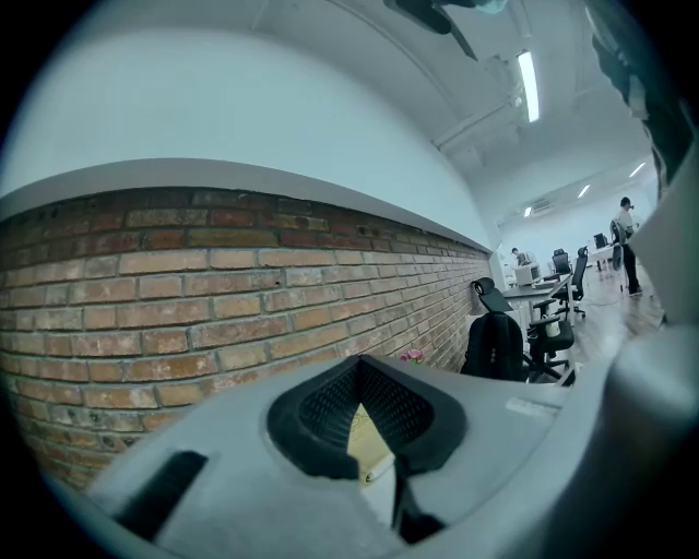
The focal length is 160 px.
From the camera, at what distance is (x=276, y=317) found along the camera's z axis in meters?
0.384

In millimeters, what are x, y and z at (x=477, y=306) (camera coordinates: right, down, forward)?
(1276, 294, 1442)

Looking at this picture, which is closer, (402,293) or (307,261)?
(307,261)

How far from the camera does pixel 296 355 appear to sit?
390 mm

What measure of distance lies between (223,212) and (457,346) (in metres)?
1.354

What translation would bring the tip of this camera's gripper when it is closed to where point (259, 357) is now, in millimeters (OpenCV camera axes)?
(-228, 135, 226)

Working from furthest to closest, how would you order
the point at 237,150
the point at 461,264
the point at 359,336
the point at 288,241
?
the point at 461,264 > the point at 359,336 > the point at 288,241 > the point at 237,150

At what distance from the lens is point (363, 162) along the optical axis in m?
0.529

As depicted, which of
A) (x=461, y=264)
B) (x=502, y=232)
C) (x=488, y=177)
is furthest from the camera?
(x=502, y=232)

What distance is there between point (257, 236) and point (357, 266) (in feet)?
1.106

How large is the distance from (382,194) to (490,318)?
839mm

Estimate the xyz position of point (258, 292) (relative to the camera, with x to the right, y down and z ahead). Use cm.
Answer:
(-23.3, 3.6, 37.2)

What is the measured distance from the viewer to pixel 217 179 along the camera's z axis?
0.284 metres

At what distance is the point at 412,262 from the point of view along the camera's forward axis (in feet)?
2.663

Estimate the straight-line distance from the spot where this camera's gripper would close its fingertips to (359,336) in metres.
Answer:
0.434

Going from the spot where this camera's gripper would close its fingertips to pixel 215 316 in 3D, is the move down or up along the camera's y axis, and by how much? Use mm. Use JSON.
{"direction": "down", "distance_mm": 33}

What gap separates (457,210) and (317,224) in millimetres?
1313

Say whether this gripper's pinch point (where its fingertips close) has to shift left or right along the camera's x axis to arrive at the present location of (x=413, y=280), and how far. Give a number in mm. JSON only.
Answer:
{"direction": "right", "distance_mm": 287}

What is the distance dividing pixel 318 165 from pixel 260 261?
0.988 ft

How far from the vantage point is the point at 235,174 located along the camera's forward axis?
290 millimetres

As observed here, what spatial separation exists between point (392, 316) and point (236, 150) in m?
0.705

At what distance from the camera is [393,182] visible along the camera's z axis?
2.047ft

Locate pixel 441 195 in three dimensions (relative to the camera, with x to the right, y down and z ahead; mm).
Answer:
(647, -598, 1048)

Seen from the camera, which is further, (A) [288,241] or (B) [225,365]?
(A) [288,241]

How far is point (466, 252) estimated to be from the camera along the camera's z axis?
5.191 ft

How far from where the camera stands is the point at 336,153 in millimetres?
454

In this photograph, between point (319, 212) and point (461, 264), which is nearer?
point (319, 212)
